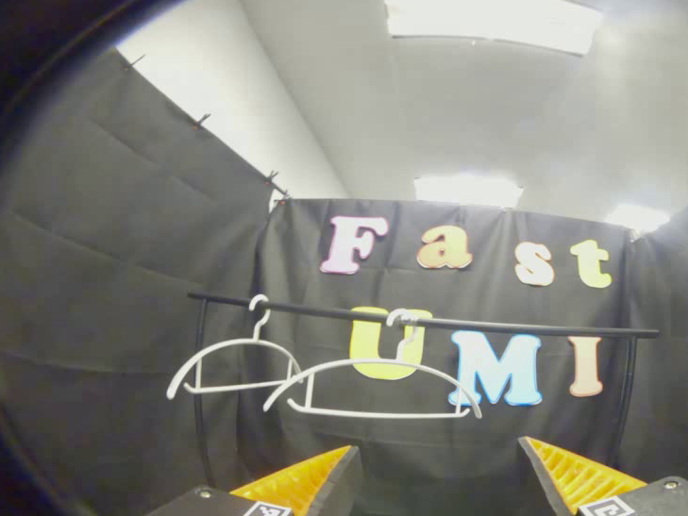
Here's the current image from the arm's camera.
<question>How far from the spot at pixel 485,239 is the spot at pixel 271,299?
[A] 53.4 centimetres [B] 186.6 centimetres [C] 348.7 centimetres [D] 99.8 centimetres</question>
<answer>D</answer>
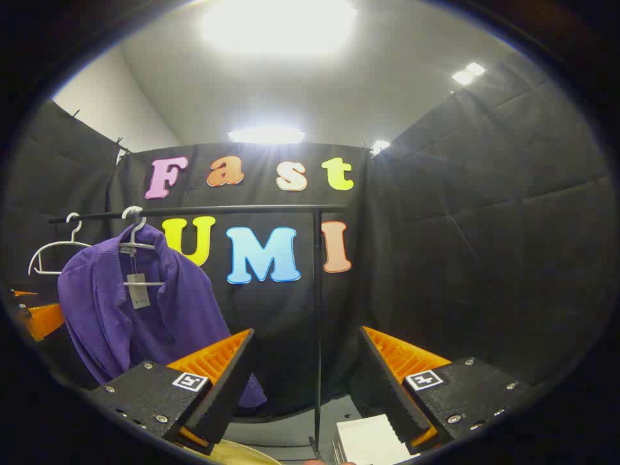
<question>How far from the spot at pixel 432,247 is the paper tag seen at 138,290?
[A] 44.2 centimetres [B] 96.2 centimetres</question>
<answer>B</answer>
